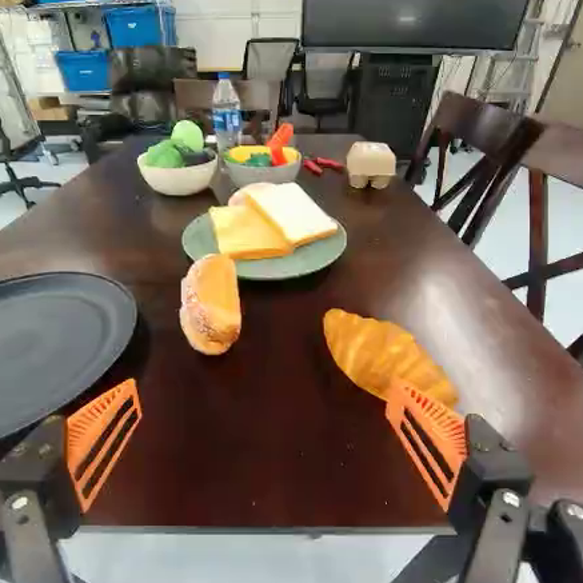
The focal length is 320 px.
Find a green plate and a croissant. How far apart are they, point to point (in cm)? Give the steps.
Green plate: at (318, 255), depth ≈ 46.4 cm
Croissant: at (374, 351), depth ≈ 28.3 cm
Difference across the image ≈ 12.7 cm
Depth difference = 46.4 - 28.3 = 18.1 cm
Total distance = √(difference across the image² + depth difference²) = √(12.7² + 18.1²) = 22.1 cm
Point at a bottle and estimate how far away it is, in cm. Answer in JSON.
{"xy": [226, 99], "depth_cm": 65.4}
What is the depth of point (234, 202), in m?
0.525
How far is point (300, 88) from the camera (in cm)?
293.0
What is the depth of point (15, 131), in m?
3.687
